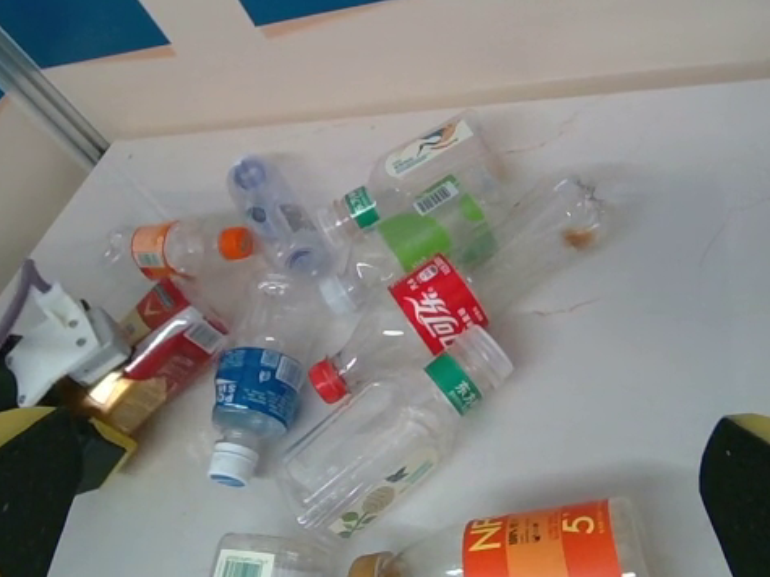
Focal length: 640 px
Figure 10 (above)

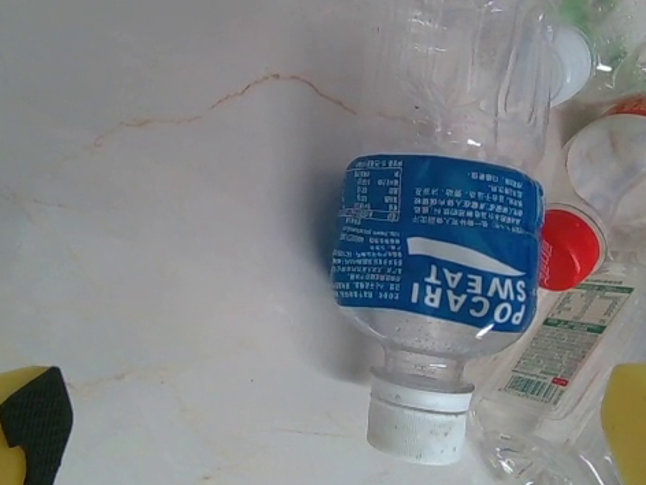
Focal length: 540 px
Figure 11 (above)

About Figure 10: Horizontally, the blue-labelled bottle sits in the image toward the left.
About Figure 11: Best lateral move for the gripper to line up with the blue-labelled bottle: right.
